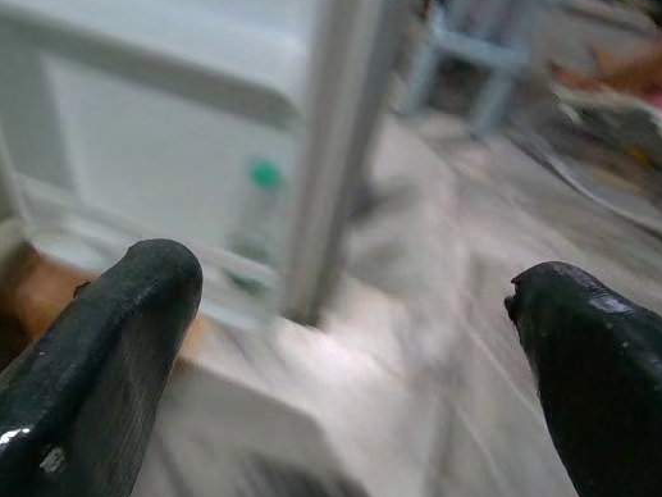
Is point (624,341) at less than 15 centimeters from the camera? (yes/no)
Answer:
Yes
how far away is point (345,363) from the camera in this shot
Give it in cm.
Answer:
Roughly 95.8 centimeters
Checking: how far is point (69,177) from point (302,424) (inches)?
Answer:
Roughly 21.4 inches
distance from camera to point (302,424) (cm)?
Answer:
Roughly 86.7 centimeters
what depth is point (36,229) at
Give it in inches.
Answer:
Roughly 22.8 inches
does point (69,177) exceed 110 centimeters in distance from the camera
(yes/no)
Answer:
No
